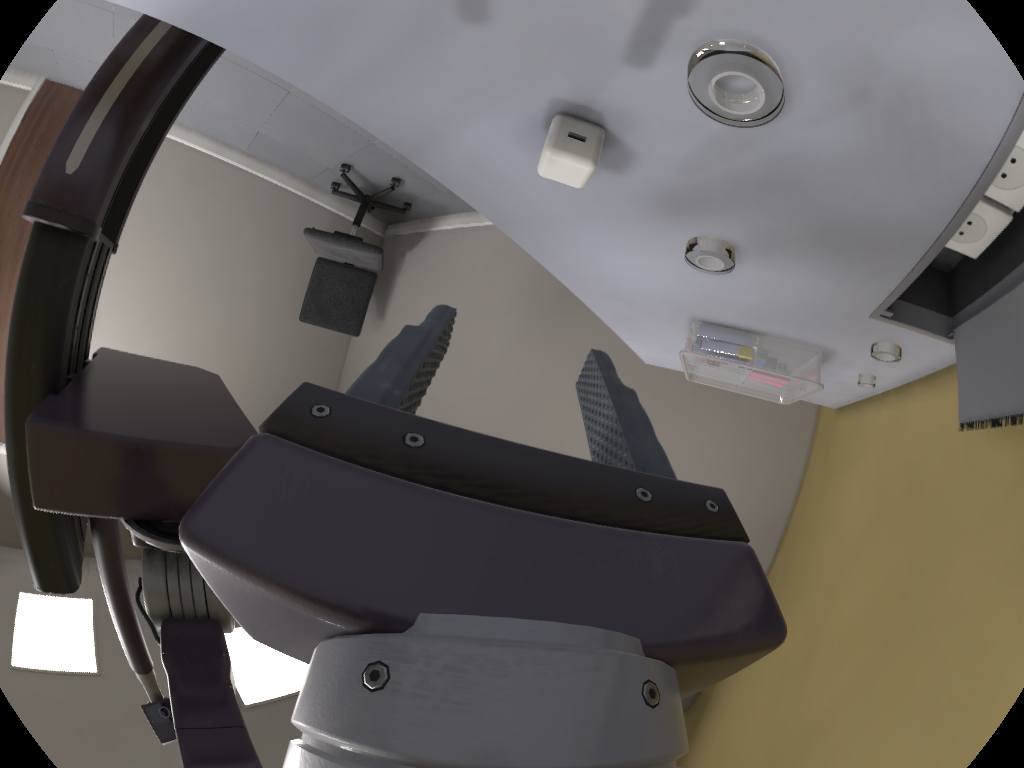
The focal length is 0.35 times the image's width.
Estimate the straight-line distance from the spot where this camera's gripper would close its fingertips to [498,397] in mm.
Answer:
1473

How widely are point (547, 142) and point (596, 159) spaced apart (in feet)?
0.106

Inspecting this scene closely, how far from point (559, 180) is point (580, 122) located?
0.044 m

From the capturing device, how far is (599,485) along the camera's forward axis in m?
0.072

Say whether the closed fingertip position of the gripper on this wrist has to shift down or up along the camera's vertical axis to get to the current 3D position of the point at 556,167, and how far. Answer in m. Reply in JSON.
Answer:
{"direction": "up", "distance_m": 0.119}

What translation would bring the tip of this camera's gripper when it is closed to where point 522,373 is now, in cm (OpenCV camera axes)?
(4.3, -2.8, 141.8)

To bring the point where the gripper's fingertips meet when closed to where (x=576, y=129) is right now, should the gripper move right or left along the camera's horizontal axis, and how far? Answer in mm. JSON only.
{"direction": "right", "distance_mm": 38}

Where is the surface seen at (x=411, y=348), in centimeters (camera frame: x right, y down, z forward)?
(-3.5, -1.3, 12.3)

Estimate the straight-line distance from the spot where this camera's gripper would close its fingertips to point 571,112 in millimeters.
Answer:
162

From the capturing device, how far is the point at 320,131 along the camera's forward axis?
125.1cm

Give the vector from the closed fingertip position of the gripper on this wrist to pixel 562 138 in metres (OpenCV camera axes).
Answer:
(0.028, -0.134, 0.000)

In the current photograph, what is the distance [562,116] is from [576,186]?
0.050m

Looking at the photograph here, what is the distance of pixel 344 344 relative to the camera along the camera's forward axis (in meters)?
2.425

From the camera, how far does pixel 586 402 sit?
16.5cm

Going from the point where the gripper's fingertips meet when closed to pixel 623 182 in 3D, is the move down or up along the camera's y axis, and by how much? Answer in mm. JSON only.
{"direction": "up", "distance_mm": 144}

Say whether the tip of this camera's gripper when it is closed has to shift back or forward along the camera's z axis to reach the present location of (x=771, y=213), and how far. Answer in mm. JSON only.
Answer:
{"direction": "forward", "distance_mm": 20}

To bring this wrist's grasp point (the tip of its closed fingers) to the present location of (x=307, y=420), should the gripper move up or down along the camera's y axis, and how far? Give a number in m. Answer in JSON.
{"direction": "down", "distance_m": 0.026}

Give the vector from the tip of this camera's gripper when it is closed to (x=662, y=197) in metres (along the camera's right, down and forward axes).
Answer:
(0.120, -0.135, 0.065)

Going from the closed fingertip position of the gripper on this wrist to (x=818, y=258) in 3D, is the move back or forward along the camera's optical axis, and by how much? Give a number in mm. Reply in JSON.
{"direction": "forward", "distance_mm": 39}

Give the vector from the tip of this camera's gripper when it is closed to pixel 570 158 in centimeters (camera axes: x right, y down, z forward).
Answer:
(3.2, -11.9, 0.3)
